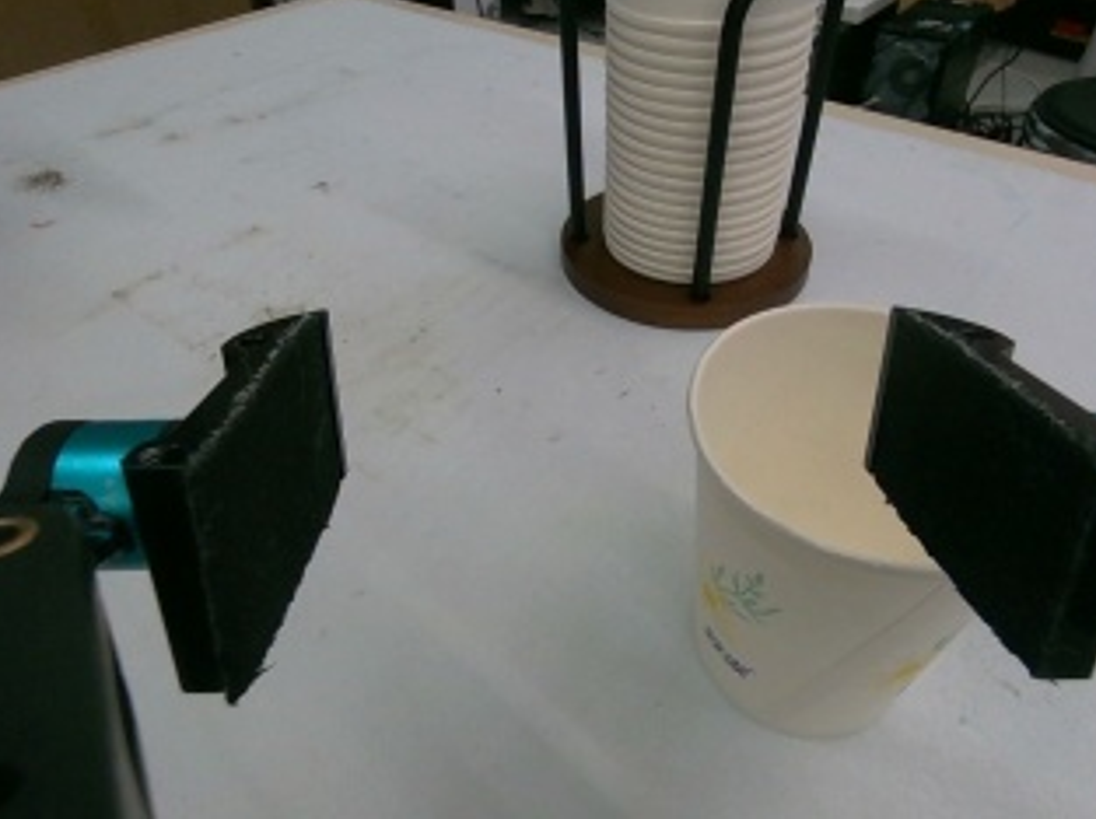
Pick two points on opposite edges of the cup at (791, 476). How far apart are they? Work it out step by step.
Physical span ≈ 9.7 cm
Edge pixels: (749, 321), (860, 729)
Span in the image = √((860 - 749)² + (729 - 321)²) = 423 px
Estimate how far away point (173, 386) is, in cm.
28.0
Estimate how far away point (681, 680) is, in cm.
19.0
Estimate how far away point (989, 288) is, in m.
0.31
